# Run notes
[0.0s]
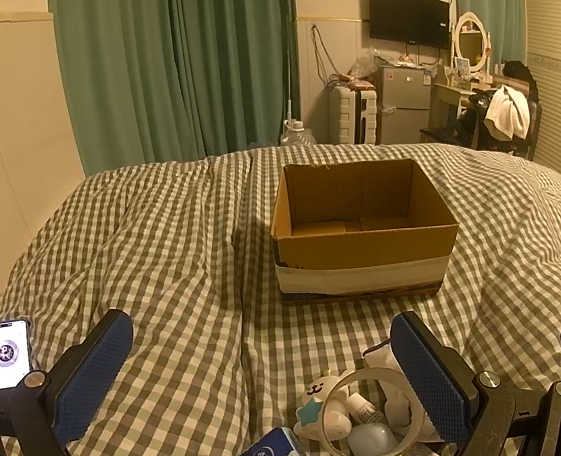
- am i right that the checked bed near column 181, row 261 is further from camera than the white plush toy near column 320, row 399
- yes
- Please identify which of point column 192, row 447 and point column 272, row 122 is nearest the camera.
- point column 192, row 447
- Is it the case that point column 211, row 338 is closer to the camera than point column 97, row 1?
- yes
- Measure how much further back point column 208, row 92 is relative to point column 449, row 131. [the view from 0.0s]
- about 46.1 cm
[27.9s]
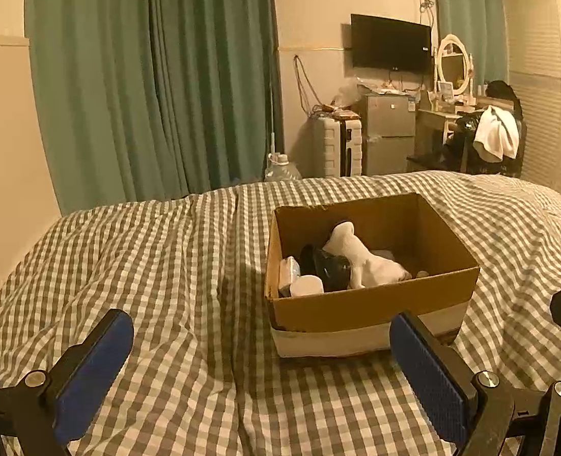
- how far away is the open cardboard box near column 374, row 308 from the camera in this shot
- about 27.4 cm
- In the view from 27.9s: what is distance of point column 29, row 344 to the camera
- about 27.4 cm
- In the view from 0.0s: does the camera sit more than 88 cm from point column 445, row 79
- yes
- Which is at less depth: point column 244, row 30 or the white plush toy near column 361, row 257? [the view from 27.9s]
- the white plush toy near column 361, row 257
